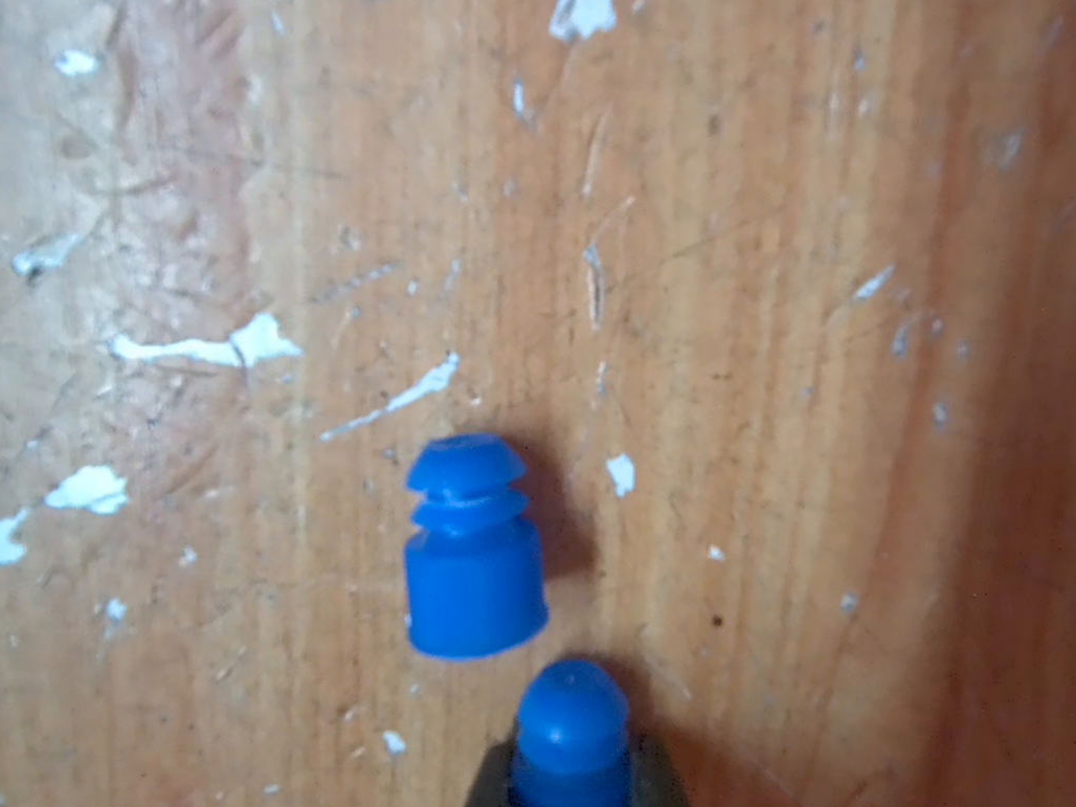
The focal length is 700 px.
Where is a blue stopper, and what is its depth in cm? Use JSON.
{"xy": [572, 788], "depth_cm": 8.4}
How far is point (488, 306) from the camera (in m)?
0.086
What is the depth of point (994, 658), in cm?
9.7
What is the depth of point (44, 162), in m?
0.081
